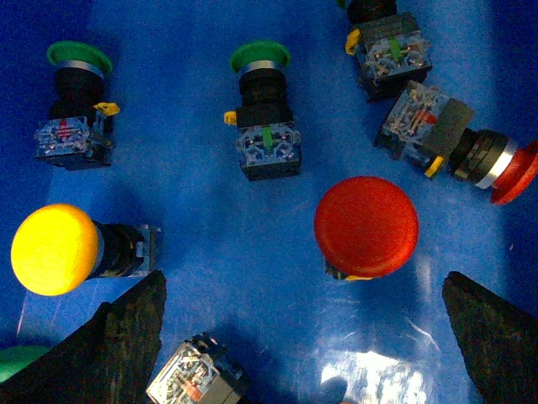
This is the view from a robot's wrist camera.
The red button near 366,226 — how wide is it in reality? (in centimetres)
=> Somewhere near 3.6 centimetres.
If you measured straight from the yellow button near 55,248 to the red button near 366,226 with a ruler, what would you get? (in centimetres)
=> The distance is about 11.8 centimetres.
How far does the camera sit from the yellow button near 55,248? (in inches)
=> Estimated at 5.1 inches.
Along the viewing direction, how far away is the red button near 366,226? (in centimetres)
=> I'd say 11.6 centimetres.
